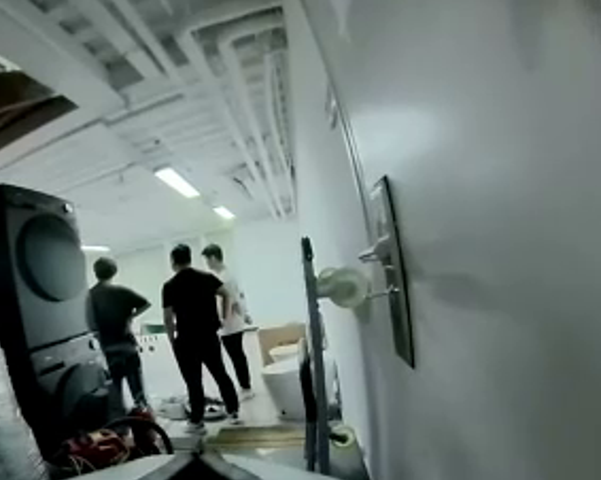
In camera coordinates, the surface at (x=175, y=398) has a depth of 2804 millimeters.
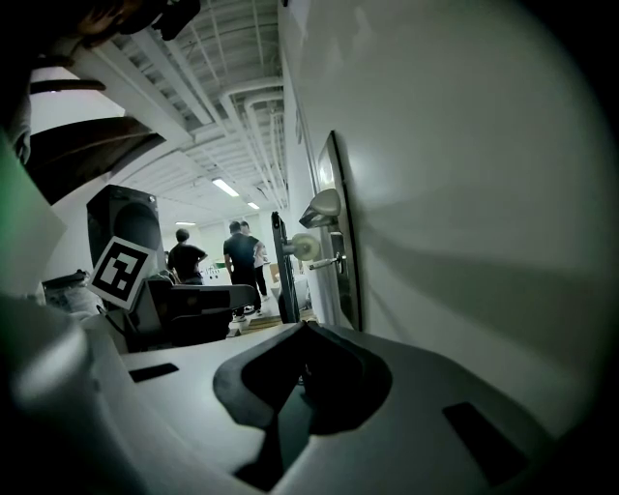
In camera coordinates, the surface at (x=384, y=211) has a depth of 128 millimeters.
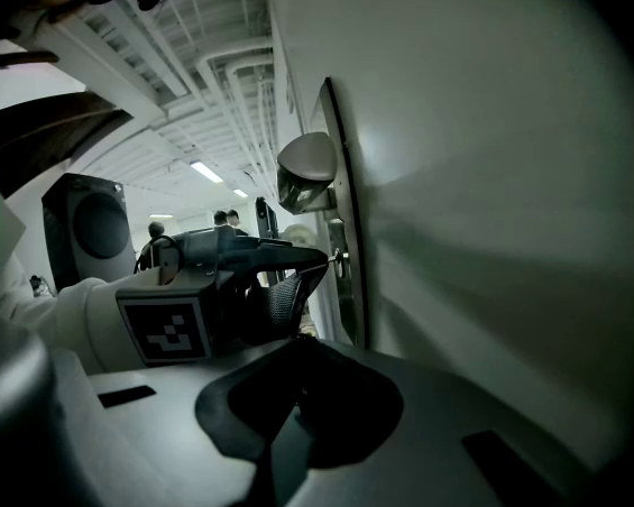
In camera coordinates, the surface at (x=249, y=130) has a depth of 1686 millimeters.
